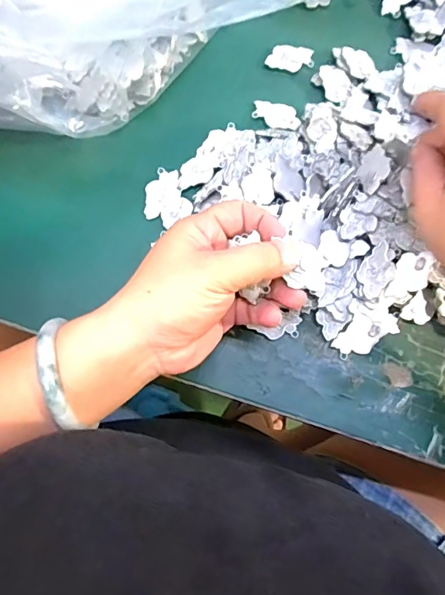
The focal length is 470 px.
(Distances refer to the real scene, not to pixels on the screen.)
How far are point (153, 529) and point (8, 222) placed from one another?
0.822ft

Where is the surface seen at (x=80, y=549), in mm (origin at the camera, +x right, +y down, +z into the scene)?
(-49, 87, 164)

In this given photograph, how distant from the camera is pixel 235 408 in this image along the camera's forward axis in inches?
33.14

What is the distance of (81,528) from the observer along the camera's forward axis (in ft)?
0.556

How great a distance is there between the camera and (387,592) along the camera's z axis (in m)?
0.177

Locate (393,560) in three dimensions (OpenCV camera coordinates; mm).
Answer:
(68, 105, 189)

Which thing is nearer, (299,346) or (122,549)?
(122,549)

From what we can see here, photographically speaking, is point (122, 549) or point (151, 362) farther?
point (151, 362)

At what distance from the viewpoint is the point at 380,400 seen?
12.58 inches

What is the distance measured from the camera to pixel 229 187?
1.059 ft

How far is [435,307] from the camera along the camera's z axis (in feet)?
1.069

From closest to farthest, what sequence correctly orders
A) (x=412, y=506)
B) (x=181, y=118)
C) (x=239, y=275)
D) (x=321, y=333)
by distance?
(x=239, y=275) < (x=321, y=333) < (x=181, y=118) < (x=412, y=506)

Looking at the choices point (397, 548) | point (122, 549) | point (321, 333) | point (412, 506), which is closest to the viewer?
point (122, 549)

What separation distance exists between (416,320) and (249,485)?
18.1 cm

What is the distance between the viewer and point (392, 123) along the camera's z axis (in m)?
0.348

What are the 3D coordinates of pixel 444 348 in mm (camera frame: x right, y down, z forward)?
(154, 35, 328)

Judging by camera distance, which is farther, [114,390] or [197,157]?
[197,157]

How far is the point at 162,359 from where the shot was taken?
0.252 m

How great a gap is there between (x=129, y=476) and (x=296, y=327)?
16.4 cm

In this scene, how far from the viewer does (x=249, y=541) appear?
0.612ft

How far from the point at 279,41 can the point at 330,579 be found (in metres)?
0.368

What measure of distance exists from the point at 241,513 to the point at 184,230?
14.7cm

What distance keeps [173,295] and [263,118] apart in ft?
0.625
